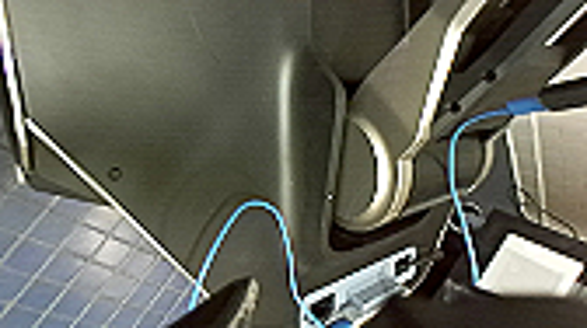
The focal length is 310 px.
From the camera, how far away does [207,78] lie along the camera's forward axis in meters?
0.248

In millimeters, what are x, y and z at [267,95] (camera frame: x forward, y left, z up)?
(279, 20, 69)

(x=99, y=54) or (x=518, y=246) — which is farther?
(x=518, y=246)

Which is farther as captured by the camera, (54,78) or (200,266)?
(200,266)

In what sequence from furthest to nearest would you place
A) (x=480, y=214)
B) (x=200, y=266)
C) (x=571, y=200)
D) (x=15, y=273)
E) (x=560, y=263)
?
(x=571, y=200)
(x=480, y=214)
(x=560, y=263)
(x=15, y=273)
(x=200, y=266)

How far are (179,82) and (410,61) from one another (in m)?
0.176

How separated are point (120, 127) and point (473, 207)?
4.317ft

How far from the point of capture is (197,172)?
0.844ft

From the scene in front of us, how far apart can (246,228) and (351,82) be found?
20.8 cm

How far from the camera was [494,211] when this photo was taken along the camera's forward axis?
1138 mm

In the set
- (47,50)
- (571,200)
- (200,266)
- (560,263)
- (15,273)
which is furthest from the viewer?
(571,200)

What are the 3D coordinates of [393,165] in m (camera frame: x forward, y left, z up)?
(0.257, -0.085, 0.006)

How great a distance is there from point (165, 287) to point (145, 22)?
1.835ft

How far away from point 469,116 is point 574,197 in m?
1.758

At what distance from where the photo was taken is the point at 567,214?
1627 mm

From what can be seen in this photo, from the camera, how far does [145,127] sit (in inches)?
9.00

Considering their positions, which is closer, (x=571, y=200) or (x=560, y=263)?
(x=560, y=263)

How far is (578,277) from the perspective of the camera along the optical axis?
3.092ft

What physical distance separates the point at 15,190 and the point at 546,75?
2.076 feet

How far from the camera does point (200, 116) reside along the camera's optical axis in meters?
0.251

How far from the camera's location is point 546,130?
1.247 m

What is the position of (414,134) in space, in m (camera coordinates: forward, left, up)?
(0.241, -0.096, 0.030)

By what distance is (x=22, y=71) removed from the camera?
184 mm
